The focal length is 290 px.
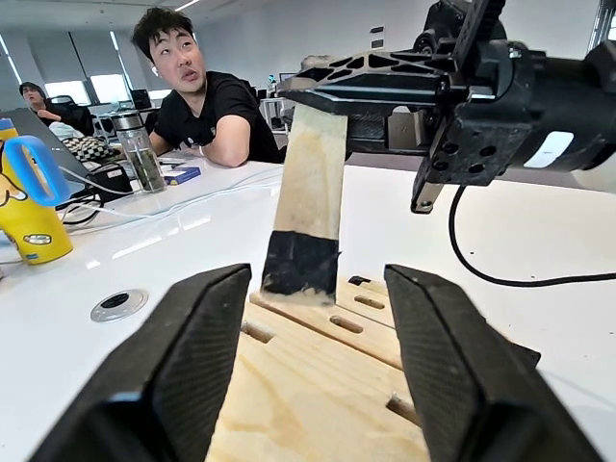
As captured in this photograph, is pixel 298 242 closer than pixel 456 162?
Yes

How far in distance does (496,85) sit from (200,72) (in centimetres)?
108.3

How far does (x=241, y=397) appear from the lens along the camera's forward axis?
193 millimetres

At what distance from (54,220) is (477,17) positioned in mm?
579

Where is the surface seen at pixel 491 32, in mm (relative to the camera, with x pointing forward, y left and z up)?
(120, -73, 91)

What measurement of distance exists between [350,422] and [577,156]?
0.180m

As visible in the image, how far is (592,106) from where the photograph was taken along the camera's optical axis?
0.121 meters

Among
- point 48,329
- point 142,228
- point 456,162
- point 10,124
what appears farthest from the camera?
point 142,228

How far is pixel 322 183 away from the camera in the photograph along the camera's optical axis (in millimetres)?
123

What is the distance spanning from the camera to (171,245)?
1.502ft

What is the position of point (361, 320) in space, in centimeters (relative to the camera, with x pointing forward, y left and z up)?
(25.3, -4.1, -6.0)

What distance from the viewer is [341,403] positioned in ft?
0.602

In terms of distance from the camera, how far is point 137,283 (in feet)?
1.218

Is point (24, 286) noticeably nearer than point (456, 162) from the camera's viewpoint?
No

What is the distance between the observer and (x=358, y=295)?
0.285m

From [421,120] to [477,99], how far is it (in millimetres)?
35

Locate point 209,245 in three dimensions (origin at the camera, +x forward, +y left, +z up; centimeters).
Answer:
(44.5, 16.0, 1.0)

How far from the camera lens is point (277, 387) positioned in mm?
197

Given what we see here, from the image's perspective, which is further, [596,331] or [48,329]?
[48,329]

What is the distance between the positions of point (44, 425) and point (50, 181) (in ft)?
1.104

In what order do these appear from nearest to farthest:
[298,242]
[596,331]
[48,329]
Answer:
[298,242], [596,331], [48,329]

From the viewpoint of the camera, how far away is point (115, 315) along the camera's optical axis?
12.33 inches

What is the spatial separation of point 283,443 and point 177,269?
292mm
